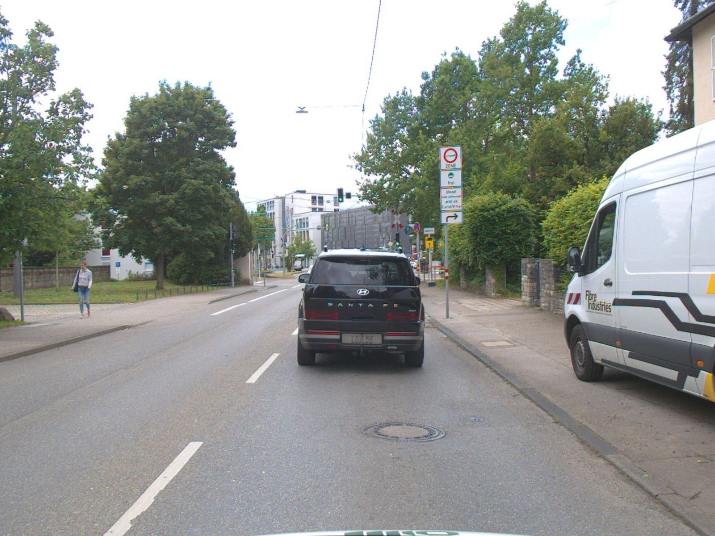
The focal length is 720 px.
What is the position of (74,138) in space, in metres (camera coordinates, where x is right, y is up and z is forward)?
(-6.76, 2.95, 17.28)

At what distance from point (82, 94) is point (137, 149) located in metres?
23.7

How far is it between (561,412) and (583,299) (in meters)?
2.10

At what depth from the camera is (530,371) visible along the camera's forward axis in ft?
32.2

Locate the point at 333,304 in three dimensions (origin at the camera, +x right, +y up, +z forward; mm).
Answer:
(-318, -473, 9678)

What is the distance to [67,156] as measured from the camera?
55.2 ft

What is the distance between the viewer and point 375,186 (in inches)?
1810

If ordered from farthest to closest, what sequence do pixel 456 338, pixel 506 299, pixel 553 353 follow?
pixel 506 299, pixel 456 338, pixel 553 353

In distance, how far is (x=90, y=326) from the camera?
19869mm

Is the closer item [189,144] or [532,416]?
[532,416]

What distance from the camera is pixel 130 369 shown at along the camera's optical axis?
428 inches

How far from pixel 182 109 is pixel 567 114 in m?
20.6

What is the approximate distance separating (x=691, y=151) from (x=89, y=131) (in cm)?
1447

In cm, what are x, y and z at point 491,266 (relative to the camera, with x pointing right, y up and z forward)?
(518, 7, 2792)

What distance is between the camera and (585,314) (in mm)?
8811

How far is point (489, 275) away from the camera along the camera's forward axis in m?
28.8

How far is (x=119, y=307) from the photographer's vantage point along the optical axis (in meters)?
28.7

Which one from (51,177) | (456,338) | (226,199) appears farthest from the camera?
(226,199)

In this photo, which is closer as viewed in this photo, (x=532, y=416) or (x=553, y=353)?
(x=532, y=416)

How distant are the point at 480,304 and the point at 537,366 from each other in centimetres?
1406

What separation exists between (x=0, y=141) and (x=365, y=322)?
11821mm

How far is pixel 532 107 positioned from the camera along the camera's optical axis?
40.1 m

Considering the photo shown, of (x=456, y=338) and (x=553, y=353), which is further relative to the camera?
(x=456, y=338)
